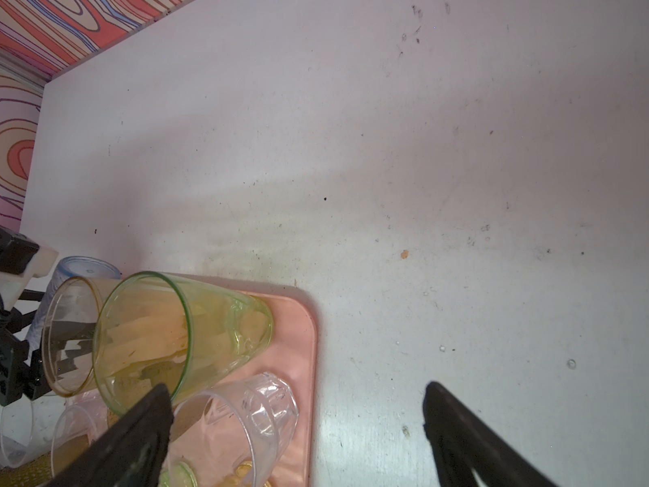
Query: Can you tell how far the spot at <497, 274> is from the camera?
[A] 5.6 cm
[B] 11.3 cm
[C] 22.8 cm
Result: C
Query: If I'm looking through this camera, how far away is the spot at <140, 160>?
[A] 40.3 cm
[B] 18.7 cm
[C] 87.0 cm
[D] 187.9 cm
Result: A
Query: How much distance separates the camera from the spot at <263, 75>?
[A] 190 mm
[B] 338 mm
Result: B
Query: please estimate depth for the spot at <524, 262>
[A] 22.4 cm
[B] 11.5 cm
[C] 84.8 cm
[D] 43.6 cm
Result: A
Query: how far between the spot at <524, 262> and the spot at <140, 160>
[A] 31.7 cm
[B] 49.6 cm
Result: B
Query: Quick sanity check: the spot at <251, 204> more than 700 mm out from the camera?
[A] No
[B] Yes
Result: A
